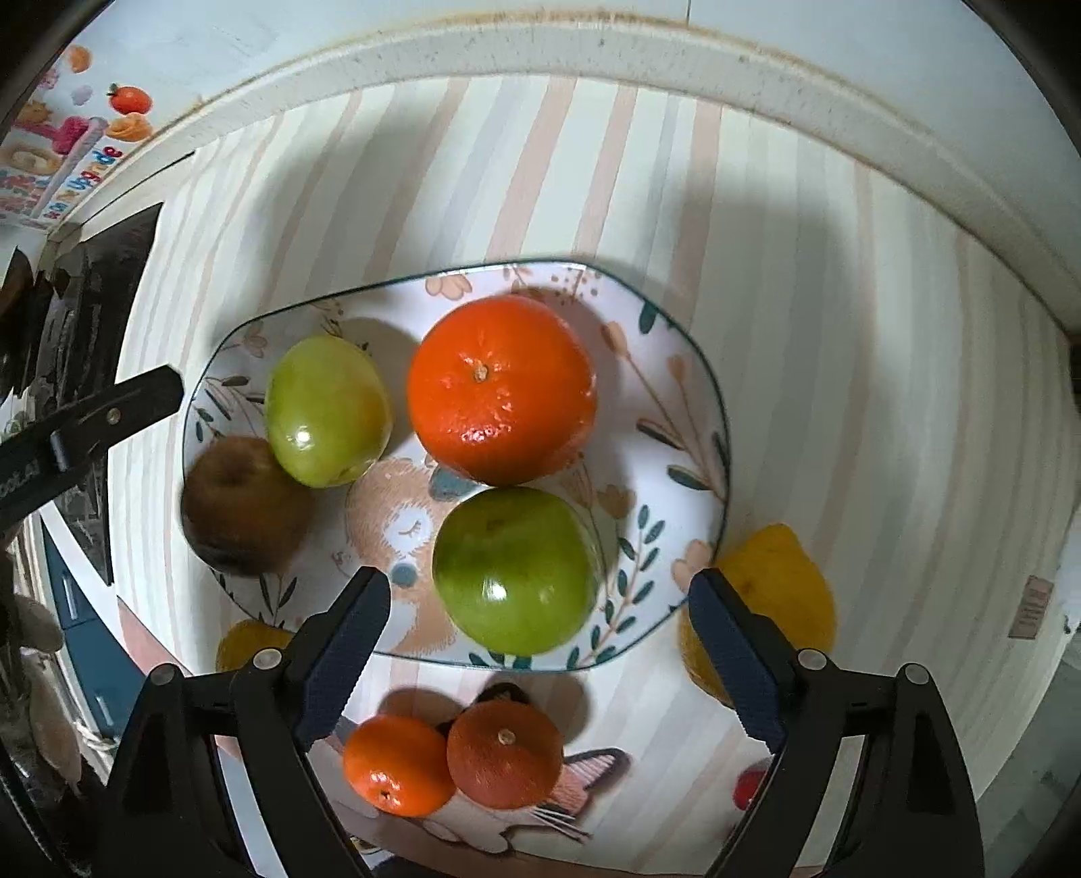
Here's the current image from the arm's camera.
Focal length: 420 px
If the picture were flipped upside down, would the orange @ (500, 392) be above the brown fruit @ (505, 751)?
no

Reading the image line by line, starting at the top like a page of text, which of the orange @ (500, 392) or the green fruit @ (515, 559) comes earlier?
the orange

